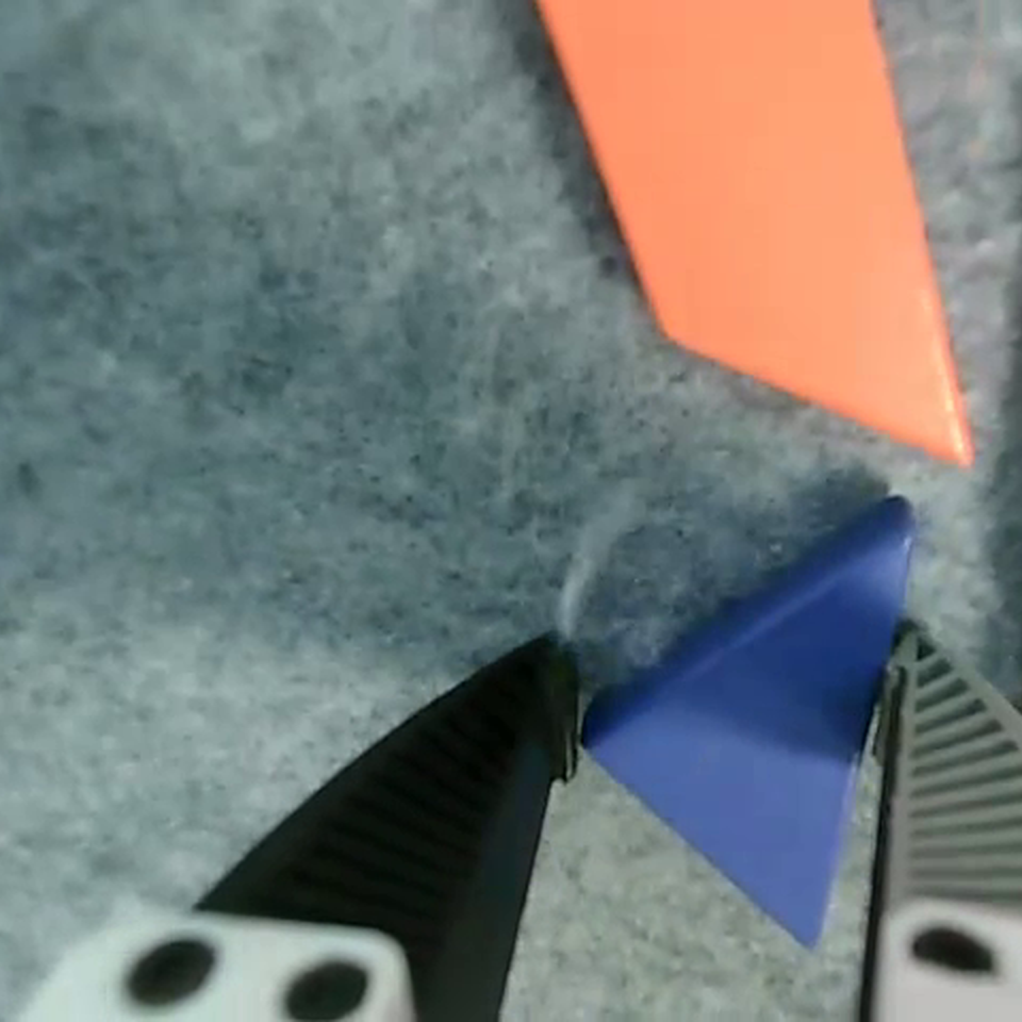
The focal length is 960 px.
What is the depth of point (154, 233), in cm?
9.7
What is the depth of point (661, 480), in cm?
10.8
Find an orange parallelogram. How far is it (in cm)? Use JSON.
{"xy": [742, 126], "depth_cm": 8.3}
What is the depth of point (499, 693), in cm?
10.9
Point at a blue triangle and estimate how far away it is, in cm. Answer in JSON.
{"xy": [737, 735], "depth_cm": 11.5}
